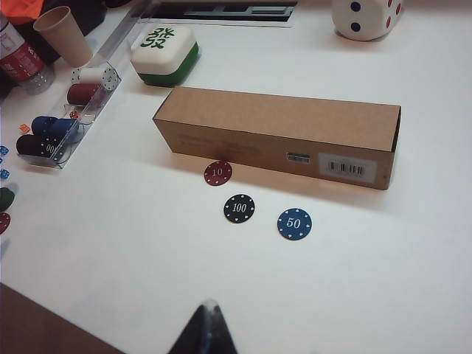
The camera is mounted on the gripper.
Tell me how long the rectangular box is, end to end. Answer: Best guess, 28.8 centimetres.
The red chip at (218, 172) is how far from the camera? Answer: Somewhere near 44.4 centimetres.
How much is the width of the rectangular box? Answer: Just about 8.9 centimetres.
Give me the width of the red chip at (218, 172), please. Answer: 3.8 centimetres or so.
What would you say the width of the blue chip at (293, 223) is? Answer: It's about 3.8 centimetres across.
